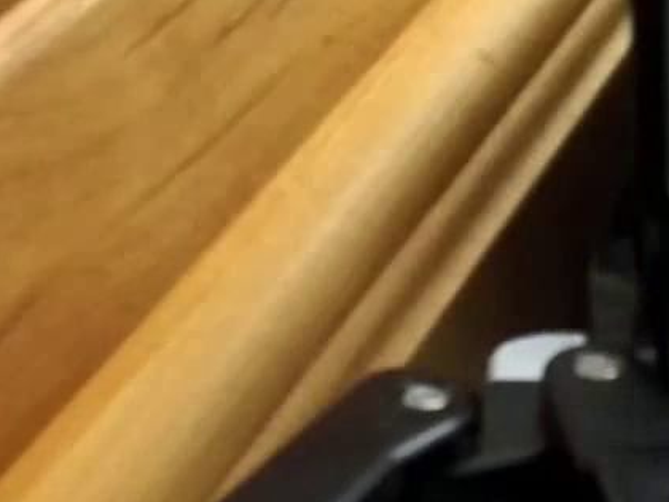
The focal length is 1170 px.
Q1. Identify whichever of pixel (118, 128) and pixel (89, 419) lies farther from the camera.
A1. pixel (118, 128)

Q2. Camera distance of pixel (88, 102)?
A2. 16.7 centimeters

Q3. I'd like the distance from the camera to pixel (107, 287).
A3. 17.1 centimeters

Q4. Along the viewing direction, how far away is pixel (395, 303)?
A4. 15.4 centimeters

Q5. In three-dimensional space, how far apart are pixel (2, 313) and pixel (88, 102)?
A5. 3.0 centimeters

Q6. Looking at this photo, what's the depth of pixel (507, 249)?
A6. 16.5 centimeters

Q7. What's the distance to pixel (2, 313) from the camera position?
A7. 16.1 centimeters

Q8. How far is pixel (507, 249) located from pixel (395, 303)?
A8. 2.1 centimeters

